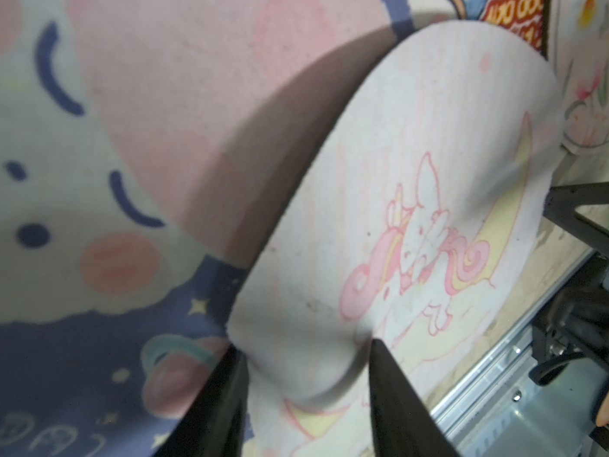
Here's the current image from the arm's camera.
Q1. how far the purple cloud-face coaster near (x=48, y=341) from gripper fingers
In metres, please.
A1. 0.072 m

Q2. How much more forward travel do the fingers need to be level with the unicorn coaster near (x=431, y=171)? In metres, please.
A2. 0.024 m

Q3. Sideways distance, fingertips to the unicorn coaster near (x=431, y=171)? In metres, please.
A3. right: 0.036 m

Q4. up or down in the cam view to aim at the unicorn coaster near (x=431, y=171)
A4. up

